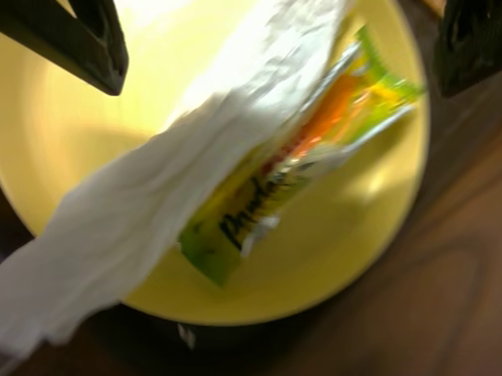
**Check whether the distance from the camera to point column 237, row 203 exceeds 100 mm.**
yes

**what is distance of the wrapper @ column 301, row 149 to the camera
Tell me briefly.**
Somewhere near 146 mm.

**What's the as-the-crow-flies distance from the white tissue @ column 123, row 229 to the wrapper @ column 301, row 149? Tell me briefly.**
approx 77 mm

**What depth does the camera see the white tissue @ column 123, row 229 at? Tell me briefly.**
Roughly 120 mm from the viewpoint.

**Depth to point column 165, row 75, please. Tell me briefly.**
Looks like 156 mm.

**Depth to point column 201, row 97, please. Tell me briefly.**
I'd say 138 mm.

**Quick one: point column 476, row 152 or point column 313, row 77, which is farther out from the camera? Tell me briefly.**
That would be point column 476, row 152.

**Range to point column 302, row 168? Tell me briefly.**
Roughly 146 mm from the viewpoint.

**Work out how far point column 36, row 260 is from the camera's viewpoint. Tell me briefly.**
Estimated at 116 mm.

